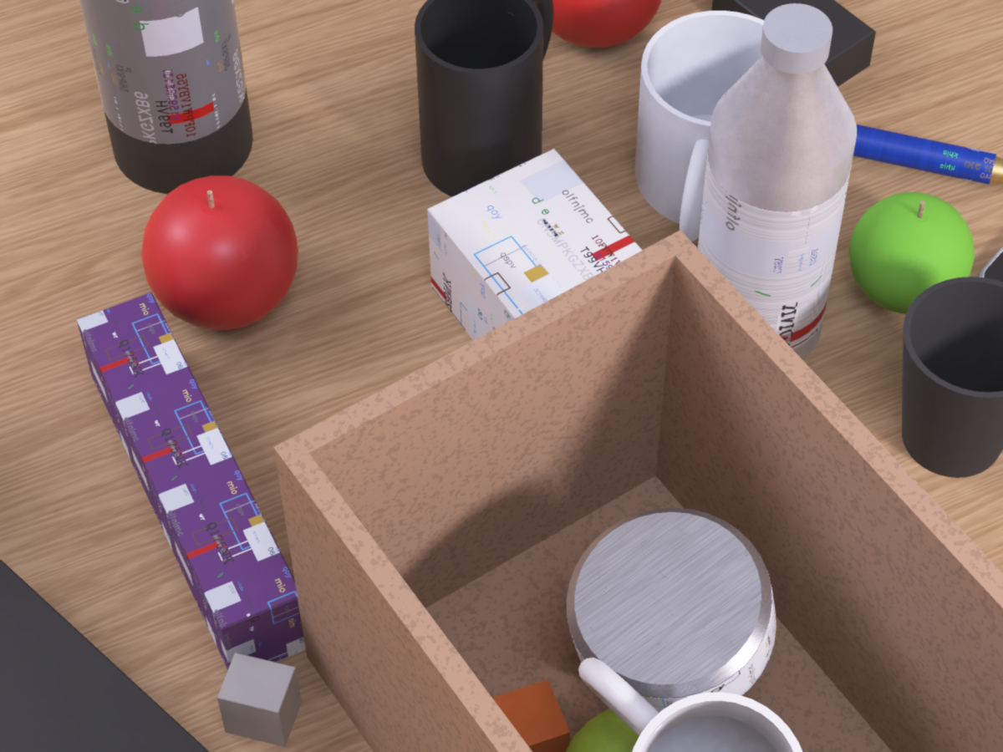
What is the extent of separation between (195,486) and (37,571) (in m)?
0.093

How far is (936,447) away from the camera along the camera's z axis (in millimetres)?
1045

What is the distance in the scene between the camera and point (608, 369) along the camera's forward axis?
964mm

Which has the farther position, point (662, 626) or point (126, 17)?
point (126, 17)

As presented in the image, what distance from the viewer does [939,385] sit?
999 mm

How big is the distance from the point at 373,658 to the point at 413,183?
35.8 cm

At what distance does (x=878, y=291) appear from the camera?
1.097m

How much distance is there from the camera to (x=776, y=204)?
0.999 meters

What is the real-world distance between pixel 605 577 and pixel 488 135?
30.3cm

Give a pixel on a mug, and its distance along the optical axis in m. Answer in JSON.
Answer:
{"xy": [481, 103], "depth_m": 1.109}

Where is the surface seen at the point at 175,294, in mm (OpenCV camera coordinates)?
(-160, -40, 1079)

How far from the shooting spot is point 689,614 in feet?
2.948

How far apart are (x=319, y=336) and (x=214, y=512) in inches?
5.88

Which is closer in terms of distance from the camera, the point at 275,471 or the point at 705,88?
the point at 275,471

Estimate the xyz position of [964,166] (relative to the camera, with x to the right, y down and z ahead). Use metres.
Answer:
(0.245, -0.111, 1.166)

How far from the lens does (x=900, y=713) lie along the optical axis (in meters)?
0.949

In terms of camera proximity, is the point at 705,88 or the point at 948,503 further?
the point at 705,88

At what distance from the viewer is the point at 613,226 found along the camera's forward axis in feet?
3.536
